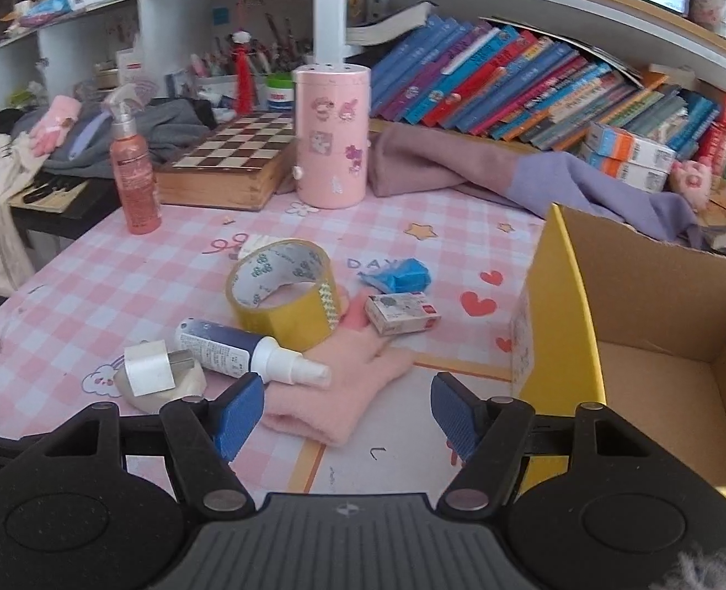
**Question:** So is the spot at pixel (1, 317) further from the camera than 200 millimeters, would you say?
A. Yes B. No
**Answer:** A.

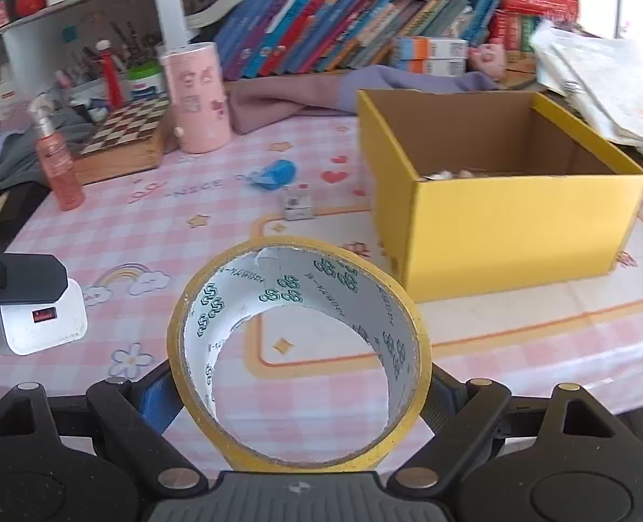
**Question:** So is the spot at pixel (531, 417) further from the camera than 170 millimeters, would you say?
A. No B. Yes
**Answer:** A.

